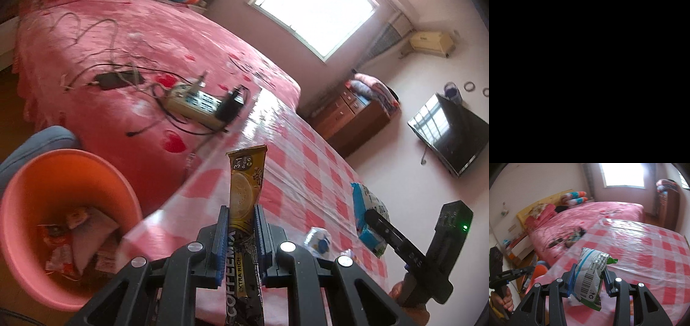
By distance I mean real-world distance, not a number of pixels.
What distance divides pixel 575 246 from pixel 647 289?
1.041 ft

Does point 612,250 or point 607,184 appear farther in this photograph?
point 607,184

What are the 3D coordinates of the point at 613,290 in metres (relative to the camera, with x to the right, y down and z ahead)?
(0.023, 0.043, 0.064)

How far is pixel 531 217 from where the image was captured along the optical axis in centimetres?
118.6

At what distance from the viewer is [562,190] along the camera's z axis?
1.859 meters

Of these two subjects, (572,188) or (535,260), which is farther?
(572,188)

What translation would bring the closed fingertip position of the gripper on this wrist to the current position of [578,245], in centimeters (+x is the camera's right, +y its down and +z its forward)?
(-5.2, -3.7, 21.2)

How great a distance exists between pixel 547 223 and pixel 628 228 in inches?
56.08

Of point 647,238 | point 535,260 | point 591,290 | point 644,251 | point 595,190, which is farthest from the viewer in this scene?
point 595,190

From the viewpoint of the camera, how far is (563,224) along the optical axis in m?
0.952

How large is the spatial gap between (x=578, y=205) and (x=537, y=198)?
117.1cm

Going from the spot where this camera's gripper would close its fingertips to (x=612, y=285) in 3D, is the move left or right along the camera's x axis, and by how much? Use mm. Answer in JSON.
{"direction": "right", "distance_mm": 22}

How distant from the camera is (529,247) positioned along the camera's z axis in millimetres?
1354

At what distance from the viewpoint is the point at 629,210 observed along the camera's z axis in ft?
2.891

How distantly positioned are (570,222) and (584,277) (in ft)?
3.064

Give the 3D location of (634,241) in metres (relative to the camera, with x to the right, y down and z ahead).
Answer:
(0.186, -0.022, 0.289)

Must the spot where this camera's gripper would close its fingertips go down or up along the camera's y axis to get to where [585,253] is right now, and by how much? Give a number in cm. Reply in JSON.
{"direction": "up", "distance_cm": 2.6}

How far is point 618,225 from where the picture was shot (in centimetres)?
41.1

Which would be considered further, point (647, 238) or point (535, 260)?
point (647, 238)

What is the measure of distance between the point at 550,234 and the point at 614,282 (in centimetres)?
87.0

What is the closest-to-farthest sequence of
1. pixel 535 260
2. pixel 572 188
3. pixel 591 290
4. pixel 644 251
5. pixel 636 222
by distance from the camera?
pixel 591 290, pixel 535 260, pixel 644 251, pixel 636 222, pixel 572 188

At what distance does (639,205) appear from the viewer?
1.089 metres

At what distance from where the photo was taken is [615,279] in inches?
2.91

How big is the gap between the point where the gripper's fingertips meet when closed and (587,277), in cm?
4.3

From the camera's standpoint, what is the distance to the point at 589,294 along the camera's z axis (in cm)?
7.7

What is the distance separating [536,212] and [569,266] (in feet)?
4.948

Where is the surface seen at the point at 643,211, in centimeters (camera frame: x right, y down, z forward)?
(107.1, -69.5, 115.4)
